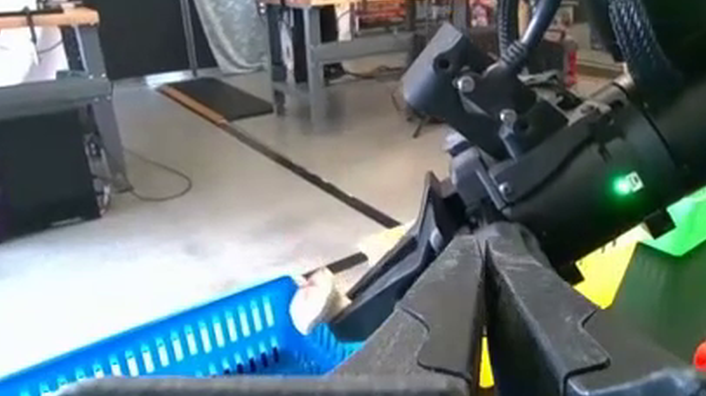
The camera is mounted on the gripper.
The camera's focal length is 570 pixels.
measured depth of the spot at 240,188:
284.5cm
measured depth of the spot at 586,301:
7.4cm
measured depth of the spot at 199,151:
337.3cm
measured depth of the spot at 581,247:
20.4cm
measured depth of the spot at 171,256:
227.9cm
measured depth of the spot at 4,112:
238.2cm
